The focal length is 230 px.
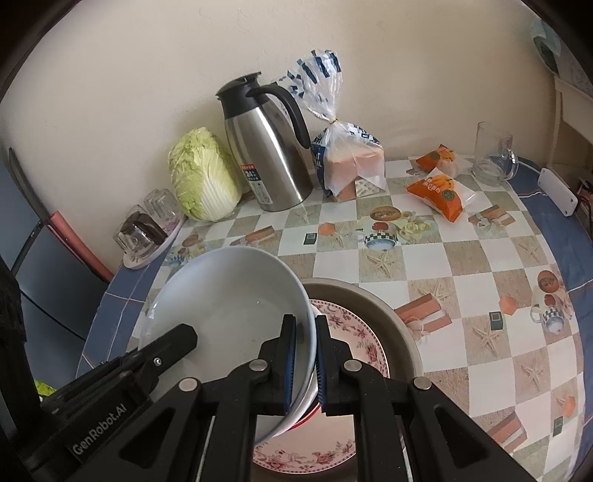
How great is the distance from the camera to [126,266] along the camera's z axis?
0.539m

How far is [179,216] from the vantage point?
1.891 ft

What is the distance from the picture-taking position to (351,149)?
33.3 centimetres

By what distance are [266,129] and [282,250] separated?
0.714ft

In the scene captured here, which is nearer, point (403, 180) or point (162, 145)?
point (403, 180)

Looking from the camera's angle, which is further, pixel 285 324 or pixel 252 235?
pixel 252 235

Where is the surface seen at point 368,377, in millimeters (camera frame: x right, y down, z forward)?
(24, 41, 70)

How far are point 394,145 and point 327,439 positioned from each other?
54.7 centimetres

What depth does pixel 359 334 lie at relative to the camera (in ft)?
0.685

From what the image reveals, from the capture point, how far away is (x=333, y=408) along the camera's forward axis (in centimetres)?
6.4

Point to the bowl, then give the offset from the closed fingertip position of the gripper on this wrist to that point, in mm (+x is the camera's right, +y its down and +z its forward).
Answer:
[226, 308], offset (-53, -3, 24)

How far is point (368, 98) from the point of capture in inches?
14.60

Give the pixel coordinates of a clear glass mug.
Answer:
[493, 156]

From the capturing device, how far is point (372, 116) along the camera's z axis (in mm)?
401

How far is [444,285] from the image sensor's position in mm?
256

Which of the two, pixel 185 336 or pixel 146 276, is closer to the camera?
pixel 185 336

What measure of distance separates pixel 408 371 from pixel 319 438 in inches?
4.08

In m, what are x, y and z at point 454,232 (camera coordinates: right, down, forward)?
(0.242, -0.046, 0.296)

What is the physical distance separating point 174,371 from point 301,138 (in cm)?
36.1
